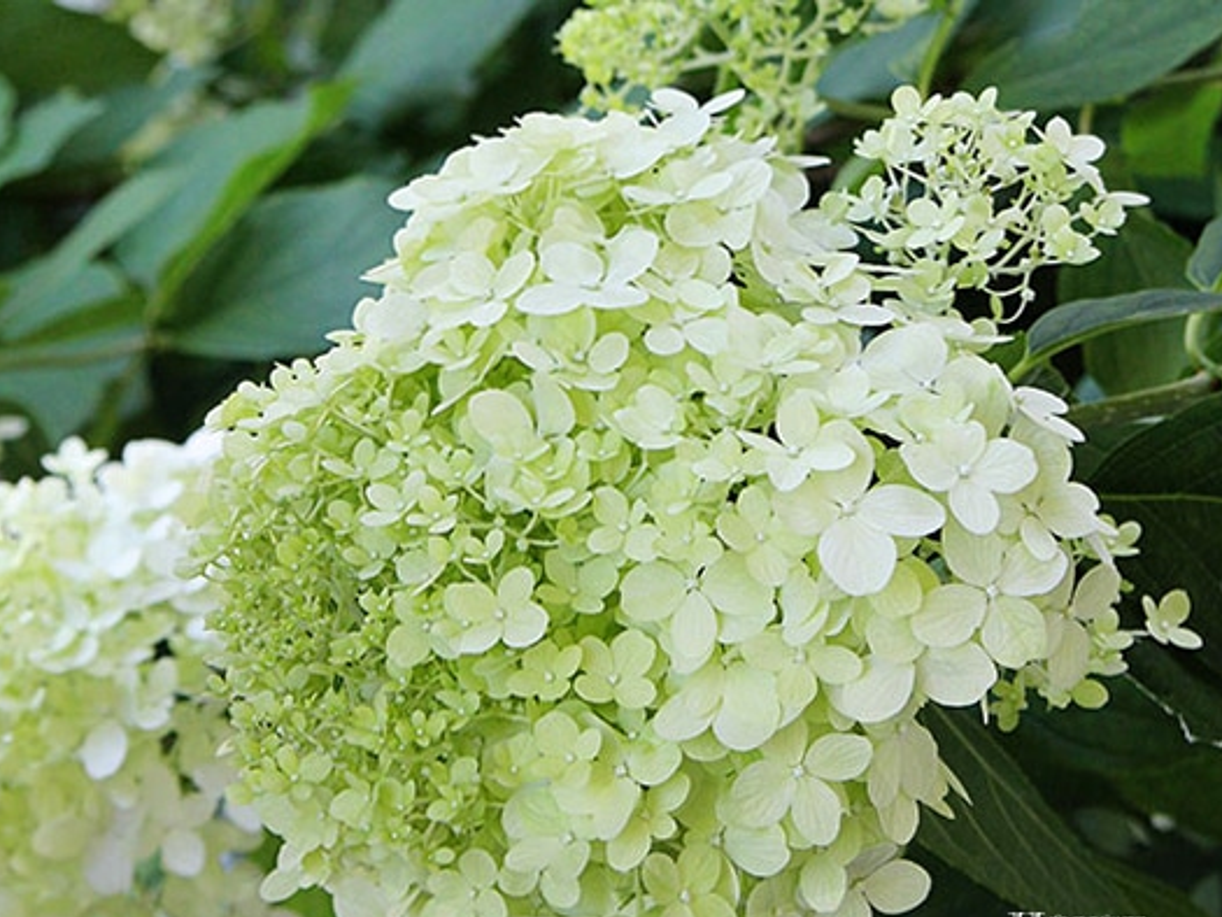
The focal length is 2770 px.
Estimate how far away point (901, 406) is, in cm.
49.8
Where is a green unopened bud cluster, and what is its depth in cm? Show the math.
Position in the image: (976, 198)
Endpoints: (825, 198), (1144, 203)
Size in the image = √((1144 - 825)² + (203 - 198)²) = 319 px
Physical size ≈ 6.1 cm
Depth = focal length · physical size / size in the image = 2770 · 6.1 / 319 = 53.0 cm
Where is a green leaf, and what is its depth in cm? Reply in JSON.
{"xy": [1034, 841], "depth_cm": 57.7}
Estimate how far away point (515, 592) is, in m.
0.508
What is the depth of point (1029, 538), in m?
0.492
